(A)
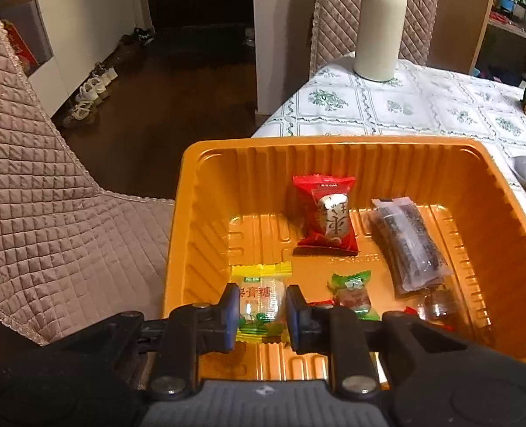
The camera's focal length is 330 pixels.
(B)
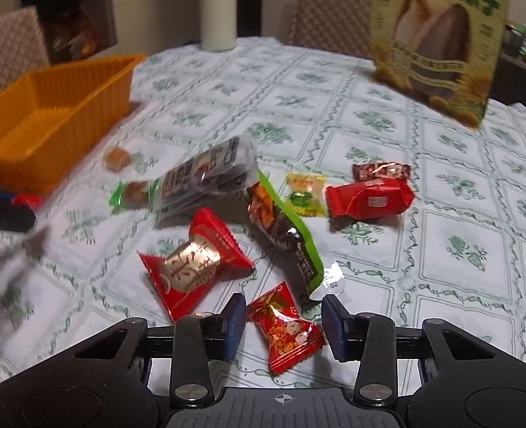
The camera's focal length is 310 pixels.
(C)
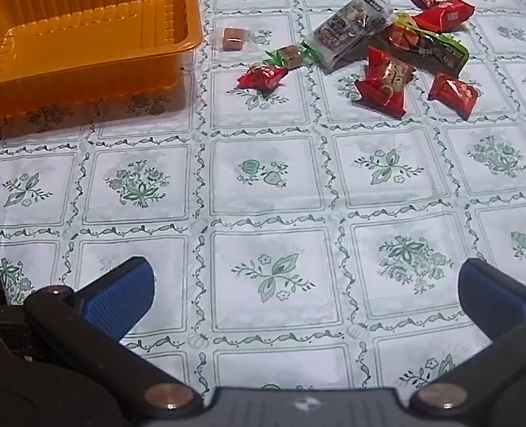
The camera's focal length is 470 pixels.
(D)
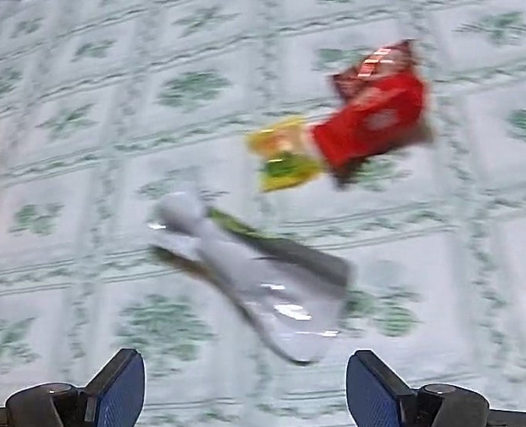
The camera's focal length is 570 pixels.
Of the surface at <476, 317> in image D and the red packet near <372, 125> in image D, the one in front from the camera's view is the surface at <476, 317> in image D.
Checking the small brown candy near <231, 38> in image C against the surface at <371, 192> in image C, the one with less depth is the surface at <371, 192> in image C.
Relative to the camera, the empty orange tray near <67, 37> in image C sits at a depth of 0.467 metres.
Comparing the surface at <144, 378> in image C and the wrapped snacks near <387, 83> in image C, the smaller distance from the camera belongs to the surface at <144, 378> in image C.
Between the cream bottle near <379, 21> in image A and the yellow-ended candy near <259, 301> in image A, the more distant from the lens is the cream bottle.
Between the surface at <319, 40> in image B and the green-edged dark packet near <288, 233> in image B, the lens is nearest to the green-edged dark packet near <288, 233> in image B.
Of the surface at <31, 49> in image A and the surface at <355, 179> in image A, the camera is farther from the surface at <31, 49> in image A.
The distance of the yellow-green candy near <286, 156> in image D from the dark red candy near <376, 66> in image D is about 0.074 metres.
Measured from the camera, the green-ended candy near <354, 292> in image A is 0.223 metres away.
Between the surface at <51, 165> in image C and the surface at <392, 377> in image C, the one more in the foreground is the surface at <392, 377> in image C.
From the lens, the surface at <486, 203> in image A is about 0.237 metres away.
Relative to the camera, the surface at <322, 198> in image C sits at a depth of 0.351 metres.
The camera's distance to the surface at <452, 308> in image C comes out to 0.300 metres.
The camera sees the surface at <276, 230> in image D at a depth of 0.290 metres.
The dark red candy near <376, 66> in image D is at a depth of 0.315 metres.
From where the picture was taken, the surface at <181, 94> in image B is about 0.396 metres away.
